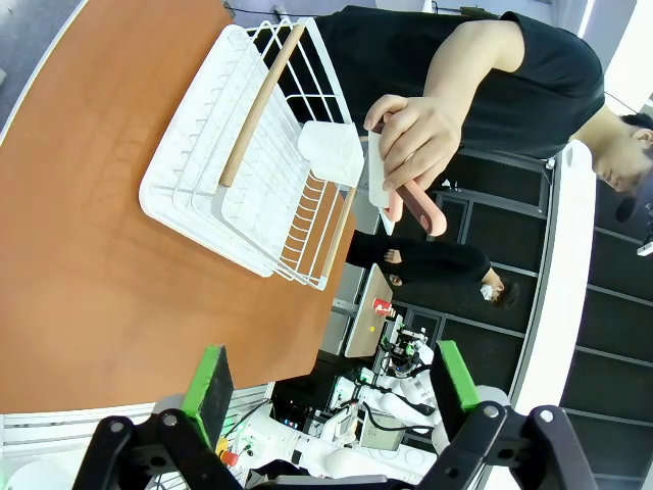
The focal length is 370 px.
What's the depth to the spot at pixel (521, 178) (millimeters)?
Its depth is about 4774 mm.
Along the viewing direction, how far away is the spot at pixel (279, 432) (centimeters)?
The camera is 104.1 cm from the spot at pixel (279, 432).
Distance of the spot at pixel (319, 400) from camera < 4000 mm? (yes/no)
yes
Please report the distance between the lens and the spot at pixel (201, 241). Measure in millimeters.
The spot at pixel (201, 241) sits about 541 mm away.
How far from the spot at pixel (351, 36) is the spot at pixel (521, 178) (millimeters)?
I'd say 4992 mm.
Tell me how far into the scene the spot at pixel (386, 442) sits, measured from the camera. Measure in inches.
It's roughly 94.5 in from the lens.
